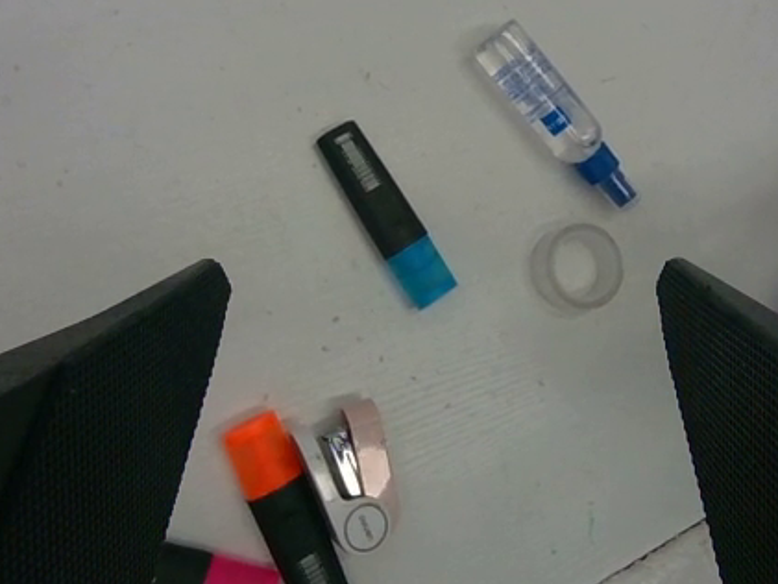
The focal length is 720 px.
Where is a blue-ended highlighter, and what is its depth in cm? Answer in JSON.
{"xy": [387, 217], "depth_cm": 37.5}
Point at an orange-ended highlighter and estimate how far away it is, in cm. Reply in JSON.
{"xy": [291, 520], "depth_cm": 32.9}
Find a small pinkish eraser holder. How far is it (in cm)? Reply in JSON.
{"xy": [359, 472], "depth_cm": 33.6}
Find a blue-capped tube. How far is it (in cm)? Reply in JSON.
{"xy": [549, 111], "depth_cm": 41.2}
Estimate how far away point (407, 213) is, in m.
0.380
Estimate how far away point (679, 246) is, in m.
0.463
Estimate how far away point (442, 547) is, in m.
0.368
